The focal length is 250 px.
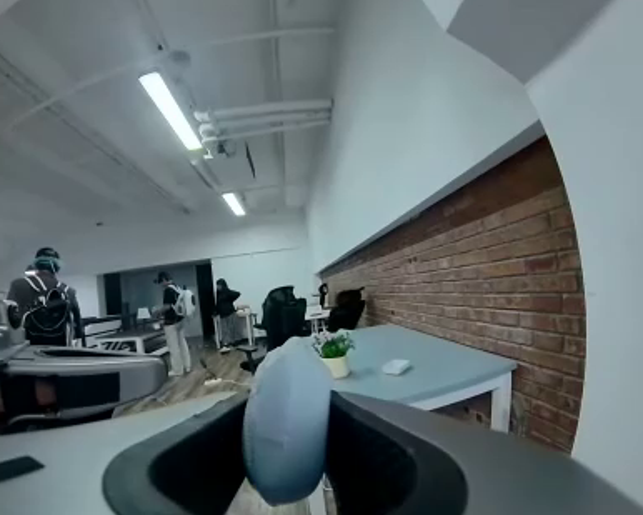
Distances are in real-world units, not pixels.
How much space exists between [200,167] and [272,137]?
1042mm

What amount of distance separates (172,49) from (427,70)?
184.7cm

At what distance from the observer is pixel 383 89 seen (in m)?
1.236

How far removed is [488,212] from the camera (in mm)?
873

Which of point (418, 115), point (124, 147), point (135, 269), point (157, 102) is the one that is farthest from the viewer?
point (135, 269)

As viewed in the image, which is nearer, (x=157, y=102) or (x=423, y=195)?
(x=423, y=195)

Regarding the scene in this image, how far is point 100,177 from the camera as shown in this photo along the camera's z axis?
3.218m

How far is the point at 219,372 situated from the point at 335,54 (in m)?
4.103

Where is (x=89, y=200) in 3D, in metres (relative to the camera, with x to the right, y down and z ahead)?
(-4.612, -1.200, 3.784)

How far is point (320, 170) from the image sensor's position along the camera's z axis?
11.024ft

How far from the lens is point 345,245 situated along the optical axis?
2.590 metres

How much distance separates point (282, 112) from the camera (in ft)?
7.413

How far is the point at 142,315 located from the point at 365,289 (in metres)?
3.416

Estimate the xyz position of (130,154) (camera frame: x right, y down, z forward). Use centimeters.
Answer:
(-272.6, -154.5, 291.9)

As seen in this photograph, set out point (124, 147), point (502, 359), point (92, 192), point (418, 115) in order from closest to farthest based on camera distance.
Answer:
point (502, 359), point (418, 115), point (124, 147), point (92, 192)

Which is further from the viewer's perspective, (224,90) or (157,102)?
(224,90)

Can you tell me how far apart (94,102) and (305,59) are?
229.6 cm

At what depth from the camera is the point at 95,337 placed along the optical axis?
2692mm

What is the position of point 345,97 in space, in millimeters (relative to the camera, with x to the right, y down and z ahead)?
(217, -1292, 1864)

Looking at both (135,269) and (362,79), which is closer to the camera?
(362,79)

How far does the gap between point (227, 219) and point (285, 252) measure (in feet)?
4.688

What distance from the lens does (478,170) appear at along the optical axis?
2.587 feet

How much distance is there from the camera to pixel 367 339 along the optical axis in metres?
1.522
